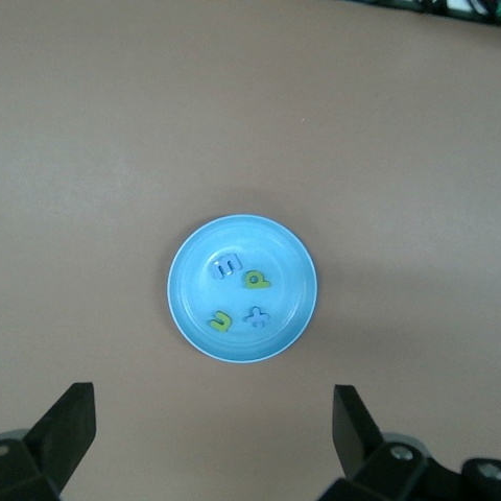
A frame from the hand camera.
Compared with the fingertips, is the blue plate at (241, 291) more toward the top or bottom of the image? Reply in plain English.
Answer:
The blue plate at (241, 291) is closer to the top edge than the fingertips.
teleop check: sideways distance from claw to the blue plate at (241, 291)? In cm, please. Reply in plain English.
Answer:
About 1.3 centimeters to the right.
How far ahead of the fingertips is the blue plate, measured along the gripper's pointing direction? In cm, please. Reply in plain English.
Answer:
The blue plate: 39.6 centimeters.
